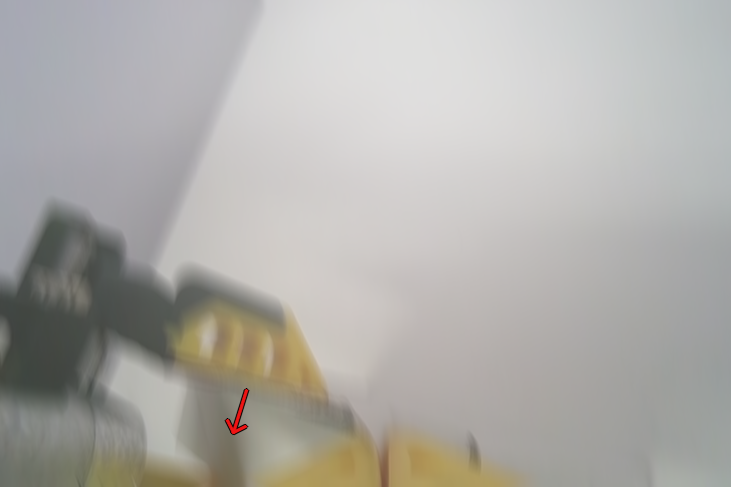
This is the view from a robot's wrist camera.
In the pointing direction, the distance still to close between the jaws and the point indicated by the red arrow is 0.057m.
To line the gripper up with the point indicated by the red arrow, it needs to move 0.051m to the left.
